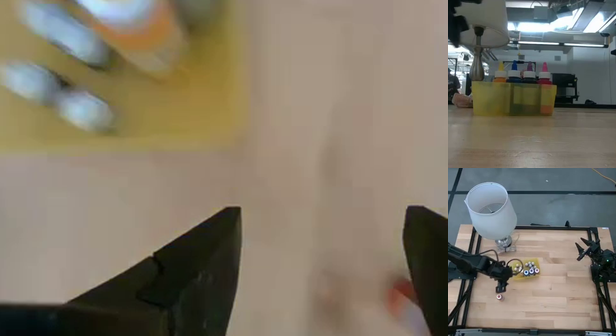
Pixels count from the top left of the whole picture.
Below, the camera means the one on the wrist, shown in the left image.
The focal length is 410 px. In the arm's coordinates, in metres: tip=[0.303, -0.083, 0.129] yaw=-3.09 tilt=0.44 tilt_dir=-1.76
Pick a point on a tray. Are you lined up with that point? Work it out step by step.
Tray: at (182, 113)
Spot straight below the gripper: (267, 206)
Gap right in the image ≈ -0.049 m
Gap up in the image ≈ 0.055 m
Image right, in the arm's axes = (cos(yaw), sin(yaw)) = (cos(-3.09), sin(-3.09)) = (-0.999, -0.052)
Image up, in the arm's axes = (-sin(yaw), cos(yaw)) = (0.052, -0.999)
Move = gap right × image right + gap up × image up = -0.049 × (-0.999, -0.052) + 0.055 × (0.052, -0.999) = (0.052, -0.052) m
New position = tip + move = (0.303, -0.083) + (0.052, -0.052) = (0.355, -0.135) m
Length of the move = √(0.052² + (-0.052)²) = 0.074 m
Lined up (within 0.02 m)? 0.074 ≥ 0.02, so no
